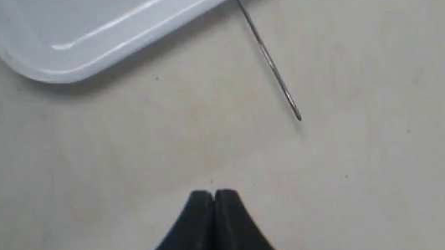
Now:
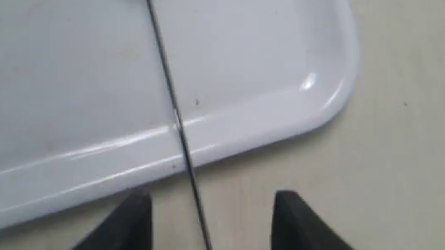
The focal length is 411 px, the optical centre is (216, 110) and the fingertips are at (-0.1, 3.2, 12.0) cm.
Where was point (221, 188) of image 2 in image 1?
[264, 9]
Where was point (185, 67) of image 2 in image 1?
out of view
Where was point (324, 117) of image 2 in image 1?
out of view
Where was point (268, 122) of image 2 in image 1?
out of view
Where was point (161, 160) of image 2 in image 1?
out of view
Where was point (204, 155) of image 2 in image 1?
out of view
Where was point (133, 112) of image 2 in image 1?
out of view
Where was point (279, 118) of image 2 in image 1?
out of view
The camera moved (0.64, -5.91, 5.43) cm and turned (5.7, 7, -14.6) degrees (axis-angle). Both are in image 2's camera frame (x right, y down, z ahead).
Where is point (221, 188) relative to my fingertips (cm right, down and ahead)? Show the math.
Same point in image 1: (264, 9)
Lens distortion: small
Corrected for the turn = (264, 9) rotated by (-5.7, -7, 14.6) degrees = (232, 60)
Shift in y = 60 - 188 = -128 px
Pixels from centre = 60 - 110 = -50 px
Depth = (focal length · move down - pixels from centre · move ahead) / shift = (411 · (-5.91) - (-50) · 5.43) / (-128) = (-2429.01 - (-271.5)) / (-128) = -2157.51 / (-128) = 16.9 cm
Right of the camera = (x - centre x) · depth / focal length = (221 - 216) · 16.9 / 411 = 0.2 cm
Down from the camera = (y - centre y) · depth / focal length = (188 - 110) · 16.9 / 411 = 3.2 cm
Offset = (right, down, depth) - fingertips = (0.2, 3.2, 16.9) - (-0.1, 3.2, 12.0) = (0.3, 0.0, 4.9) cm
Between the fingers? no
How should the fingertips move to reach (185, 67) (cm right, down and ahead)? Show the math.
Same point in image 1: out of view, so can't triangulate
Depth ≈ 16.3 cm
Right of the camera = (x - centre x) · depth / focal length = (185 - 216) · 16.3 / 411 = -1.2 cm
Down from the camera = (y - centre y) · depth / focal length = (67 - 110) · 16.3 / 411 = -1.7 cm
Offset = (right, down, depth) - fingertips = (-1.2, -1.7, 16.3) - (-0.1, 3.2, 12.0) = (-1.1, -4.9, 4.3) cm
Between the fingers? no
